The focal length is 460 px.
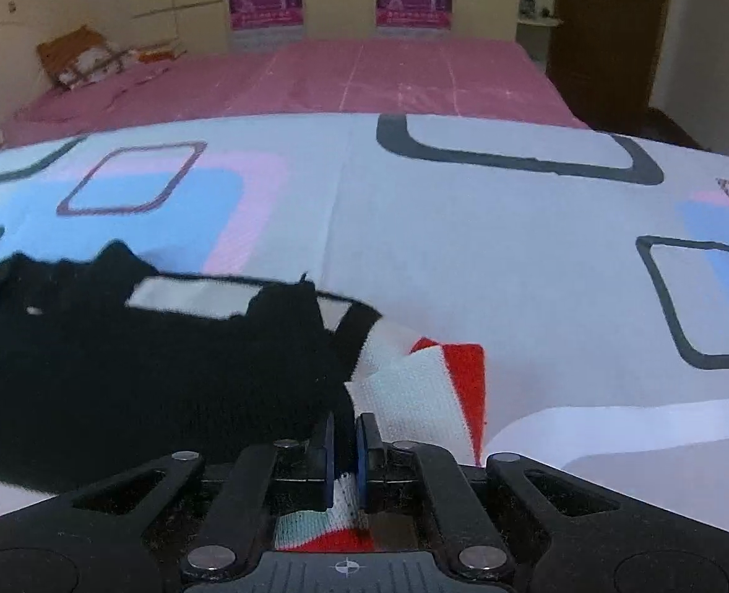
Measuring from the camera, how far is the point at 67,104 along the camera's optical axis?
1.33m

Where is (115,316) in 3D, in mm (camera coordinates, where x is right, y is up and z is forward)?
(-128, -9, 215)

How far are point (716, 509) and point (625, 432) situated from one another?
0.191 ft

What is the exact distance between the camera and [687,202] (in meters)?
0.31

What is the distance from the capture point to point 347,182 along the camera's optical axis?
0.31 m

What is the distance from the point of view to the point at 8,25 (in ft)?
3.63

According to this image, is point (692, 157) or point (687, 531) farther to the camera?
point (692, 157)

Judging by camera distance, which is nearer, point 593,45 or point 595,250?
point 595,250

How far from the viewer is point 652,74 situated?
96.26 inches

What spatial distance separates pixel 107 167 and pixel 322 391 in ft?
1.05

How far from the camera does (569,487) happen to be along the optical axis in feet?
0.25

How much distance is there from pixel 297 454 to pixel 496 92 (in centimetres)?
128.3

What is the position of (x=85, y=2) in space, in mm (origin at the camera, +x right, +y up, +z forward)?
(-1283, 1391, 1543)

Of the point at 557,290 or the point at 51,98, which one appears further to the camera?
the point at 51,98

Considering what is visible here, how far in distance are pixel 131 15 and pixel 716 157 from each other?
2.67m

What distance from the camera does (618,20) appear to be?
223.5 centimetres

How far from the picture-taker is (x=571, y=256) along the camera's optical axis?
256mm

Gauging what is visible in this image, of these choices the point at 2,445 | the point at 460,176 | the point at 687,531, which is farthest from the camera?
the point at 460,176

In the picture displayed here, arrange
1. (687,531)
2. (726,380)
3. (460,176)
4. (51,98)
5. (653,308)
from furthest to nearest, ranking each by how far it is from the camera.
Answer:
(51,98) → (460,176) → (653,308) → (726,380) → (687,531)

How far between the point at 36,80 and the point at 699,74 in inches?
137.07

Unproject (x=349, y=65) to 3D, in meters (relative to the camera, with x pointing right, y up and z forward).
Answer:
(-0.043, 0.724, 1.331)

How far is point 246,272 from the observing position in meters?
0.24

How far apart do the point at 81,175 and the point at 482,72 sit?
1.29 meters
